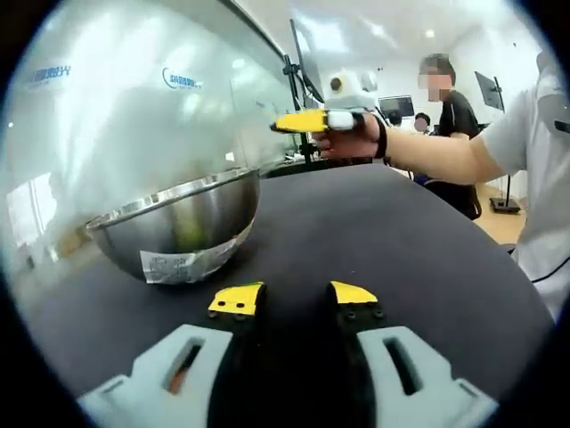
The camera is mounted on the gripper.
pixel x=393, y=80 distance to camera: 2.68 m
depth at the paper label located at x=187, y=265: 0.12 m
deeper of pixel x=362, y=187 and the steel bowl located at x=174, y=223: pixel x=362, y=187
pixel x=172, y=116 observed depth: 0.60 m
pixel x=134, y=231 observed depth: 0.09 m
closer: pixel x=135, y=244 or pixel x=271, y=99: pixel x=135, y=244
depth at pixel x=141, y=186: 0.49 m
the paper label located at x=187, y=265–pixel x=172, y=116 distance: 0.77 m
